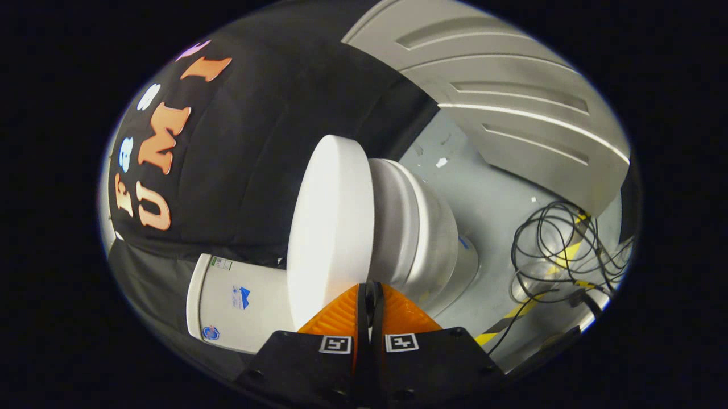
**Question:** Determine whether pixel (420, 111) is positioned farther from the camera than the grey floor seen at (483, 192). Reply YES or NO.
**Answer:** YES

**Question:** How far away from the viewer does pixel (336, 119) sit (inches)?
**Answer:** roughly 37.2 in

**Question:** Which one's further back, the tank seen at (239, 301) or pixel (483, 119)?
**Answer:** the tank seen at (239, 301)

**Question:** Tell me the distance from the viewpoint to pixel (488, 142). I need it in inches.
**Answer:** roughly 13.2 in

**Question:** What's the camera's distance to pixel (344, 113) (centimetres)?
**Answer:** roughly 94.2 cm

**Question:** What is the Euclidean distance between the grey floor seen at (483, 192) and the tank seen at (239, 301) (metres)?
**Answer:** roughly 0.855 m

